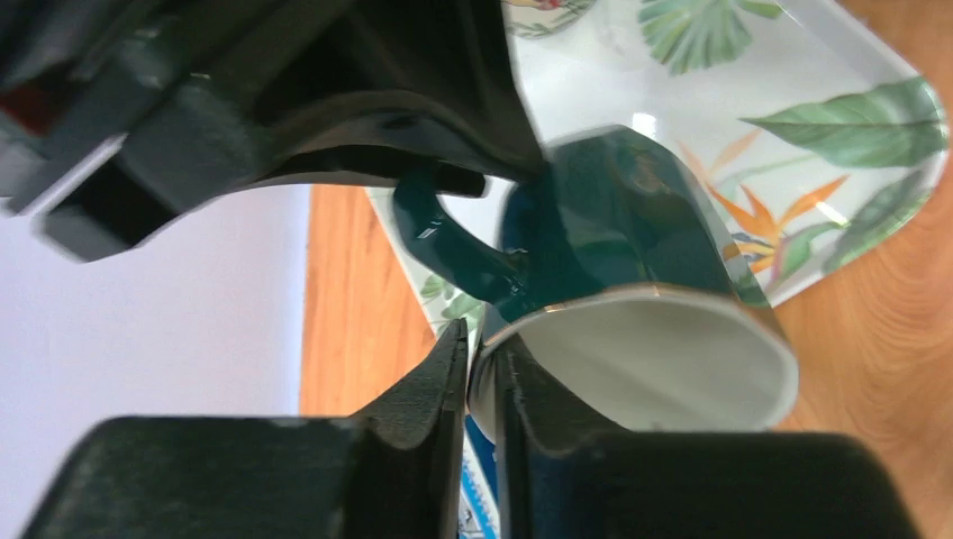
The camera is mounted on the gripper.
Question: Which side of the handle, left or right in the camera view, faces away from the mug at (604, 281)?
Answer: Left.

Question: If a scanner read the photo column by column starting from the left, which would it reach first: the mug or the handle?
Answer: The handle.

